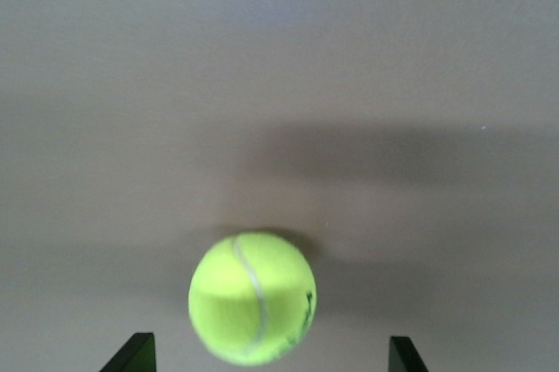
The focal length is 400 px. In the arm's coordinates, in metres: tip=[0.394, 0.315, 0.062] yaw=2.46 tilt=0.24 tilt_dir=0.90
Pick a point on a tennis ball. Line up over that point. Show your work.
Tennis ball: pixel (252, 299)
Where the gripper would land: (276, 332)
Offset right in the image: about -0.011 m
Offset up in the image: about 0.015 m
Image right, in the arm's axes = (cos(yaw), sin(yaw)) = (cos(2.46), sin(2.46)) = (-0.777, 0.630)
Image up, in the arm's axes = (-sin(yaw), cos(yaw)) = (-0.630, -0.777)
Move = offset right * image right + offset up * image up = -0.011 * (-0.777, 0.630) + 0.015 * (-0.630, -0.777) = (-0.001, -0.019) m
Target = tip + move = (0.394, 0.315) + (-0.001, -0.019) = (0.393, 0.296) m
Length of the move = sqrt((-0.001)^2 + (-0.019)^2) = 0.019 m
Lined up to begin with (within 0.02 m)? 0.019 < 0.02, so yes
